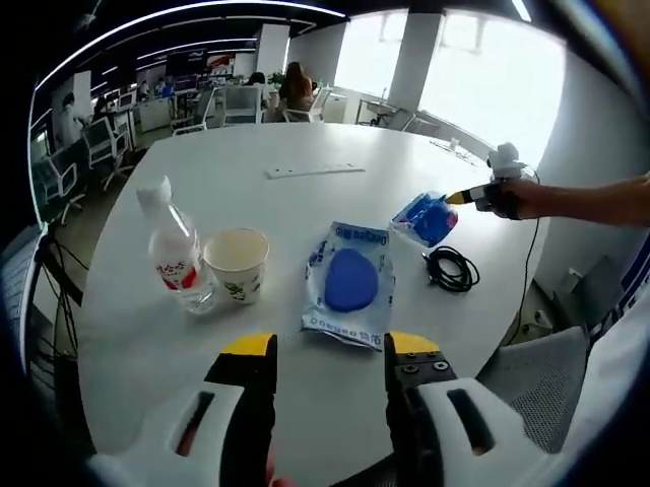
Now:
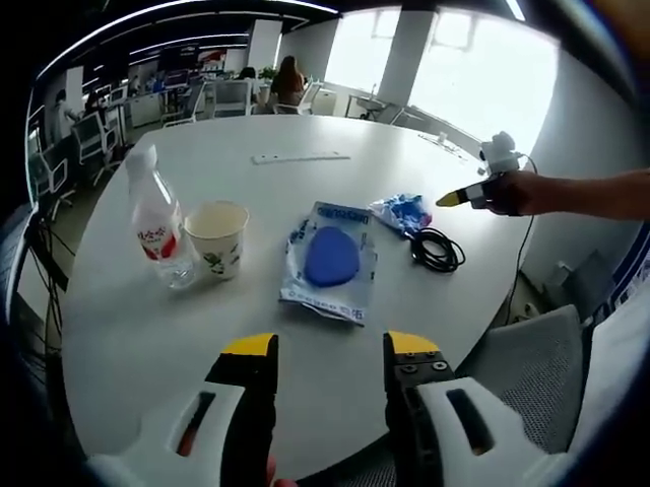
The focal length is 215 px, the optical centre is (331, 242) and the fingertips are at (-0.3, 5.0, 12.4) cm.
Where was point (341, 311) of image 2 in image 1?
[361, 337]
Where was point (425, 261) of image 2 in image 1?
[440, 281]
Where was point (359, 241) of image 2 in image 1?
[377, 264]
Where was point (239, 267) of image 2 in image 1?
[260, 293]
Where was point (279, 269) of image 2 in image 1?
[300, 295]
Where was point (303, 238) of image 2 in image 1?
[322, 262]
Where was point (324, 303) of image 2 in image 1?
[344, 330]
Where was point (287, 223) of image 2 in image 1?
[305, 244]
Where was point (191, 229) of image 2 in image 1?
[211, 260]
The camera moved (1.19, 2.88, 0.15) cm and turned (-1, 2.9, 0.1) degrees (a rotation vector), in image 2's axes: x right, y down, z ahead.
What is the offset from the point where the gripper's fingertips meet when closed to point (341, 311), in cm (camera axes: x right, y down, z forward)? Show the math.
Same point in image 1: (361, 337)
Lens distortion: too large to triangulate
Depth by eye: about 22.9 cm
Right of the camera: about 1.2 cm
Down from the camera: about 7.7 cm
From the fingertips = (right, down, depth) - fingertips = (1.2, 7.7, 22.9) - (-0.3, 5.0, 12.4) = (1.5, 2.7, 10.5) cm
Between the fingers? no
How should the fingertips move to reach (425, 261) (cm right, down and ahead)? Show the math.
Same point in image 1: (440, 281)
Lens distortion: too large to triangulate
Depth by eye: about 33.3 cm
Right of the camera: about 15.7 cm
Down from the camera: about 3.2 cm
From the fingertips = (right, down, depth) - fingertips = (15.7, 3.2, 33.3) - (-0.3, 5.0, 12.4) = (16.0, -1.8, 20.9) cm
Between the fingers? no
